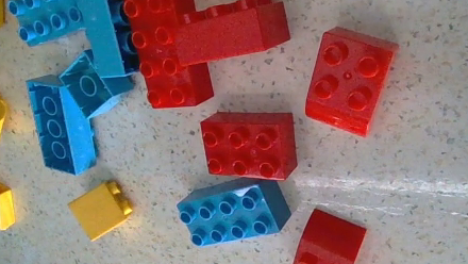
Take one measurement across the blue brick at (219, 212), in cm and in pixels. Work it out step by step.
Real span ≈ 6.7 cm
Endpoints: (181, 220), (285, 200)
Apparent span = √((285 - 181)² + (220 - 200)²) = 106 px
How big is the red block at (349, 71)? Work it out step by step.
Real span ≈ 4.4 cm
Endpoints: (331, 125), (363, 35)
Apparent span = √((363 - 331)² + (125 - 35)²) = 96 px
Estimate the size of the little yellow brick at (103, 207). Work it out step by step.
Real span ≈ 3.4 cm
Endpoints: (80, 223), (122, 196)
Apparent span = √((122 - 80)² + (223 - 196)²) = 50 px
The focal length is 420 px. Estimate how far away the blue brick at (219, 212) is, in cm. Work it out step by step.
Depth = focal length × real span / apparent span = 420 × 6.7 / 106 = 26.5 cm
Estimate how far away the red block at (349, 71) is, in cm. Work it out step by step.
Depth = focal length × real span / apparent span = 420 × 4.4 / 96 = 19.3 cm
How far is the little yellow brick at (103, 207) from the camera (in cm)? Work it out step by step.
Depth = focal length × real span / apparent span = 420 × 3.4 / 50 = 28.6 cm
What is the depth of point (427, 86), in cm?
19.1
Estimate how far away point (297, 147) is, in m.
0.232
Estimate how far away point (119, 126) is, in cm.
28.3
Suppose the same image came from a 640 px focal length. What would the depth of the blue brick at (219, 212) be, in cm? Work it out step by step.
Depth = focal length × real span / apparent span = 640 × 6.7 / 106 = 40.5 cm
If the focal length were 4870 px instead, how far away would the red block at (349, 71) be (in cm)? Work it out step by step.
Depth = focal length × real span / apparent span = 4870 × 4.4 / 96 = 223.2 cm
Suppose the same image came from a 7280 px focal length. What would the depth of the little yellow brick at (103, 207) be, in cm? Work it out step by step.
Depth = focal length × real span / apparent span = 7280 × 3.4 / 50 = 495.0 cm
